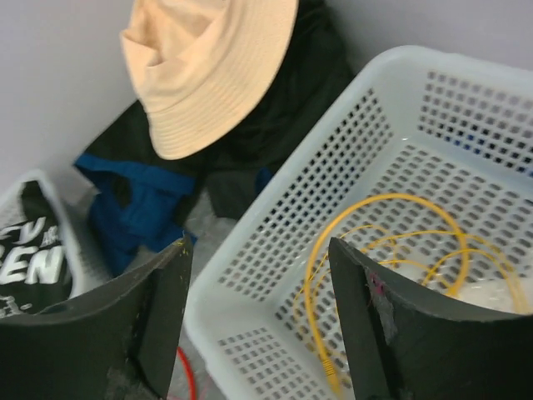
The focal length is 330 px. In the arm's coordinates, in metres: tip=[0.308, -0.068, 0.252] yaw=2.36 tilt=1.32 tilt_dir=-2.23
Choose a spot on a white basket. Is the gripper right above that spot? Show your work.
White basket: at (434, 125)
Going straight down, the gripper lands at: (354, 302)
Offset right in the picture ~ 0.110 m
Offset up in the picture ~ 0.174 m
Picture right, in the arm's axes = (cos(yaw), sin(yaw)) = (cos(2.36), sin(2.36)) = (-0.710, 0.704)
Picture up, in the arm's axes = (-sin(yaw), cos(yaw)) = (-0.704, -0.710)
Move = offset right * picture right + offset up * picture up = 0.110 * (-0.710, 0.704) + 0.174 * (-0.704, -0.710) = (-0.201, -0.046) m
Target = tip + move = (0.308, -0.068) + (-0.201, -0.046) = (0.107, -0.114) m
Length of the move = sqrt((-0.201)**2 + (-0.046)**2) = 0.206 m
Lined up (within 0.02 m)? 0.206 >= 0.02, so no
